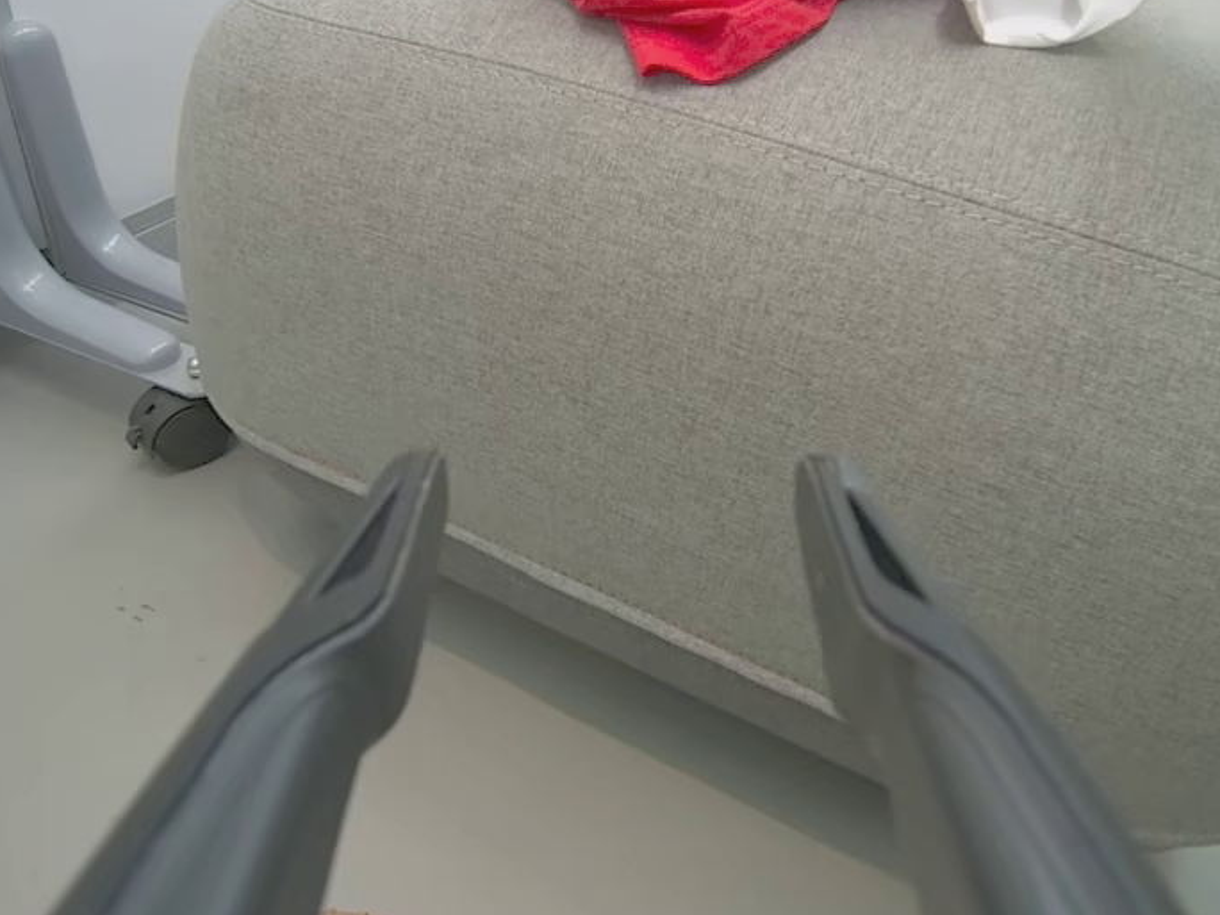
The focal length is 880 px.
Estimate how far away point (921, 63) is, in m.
0.304
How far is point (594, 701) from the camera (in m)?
0.490
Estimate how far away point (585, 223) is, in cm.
31.0
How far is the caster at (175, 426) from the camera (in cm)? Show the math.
Actual size: about 6.4 cm
Edges: (134, 406), (225, 451)
Size in the image = sqrt((225 - 134)^2 + (451 - 406)^2) = 102 px
Distance from the camera = focal length * actual size / size in the image = 880 * 6.4 / 102 = 55.2 cm
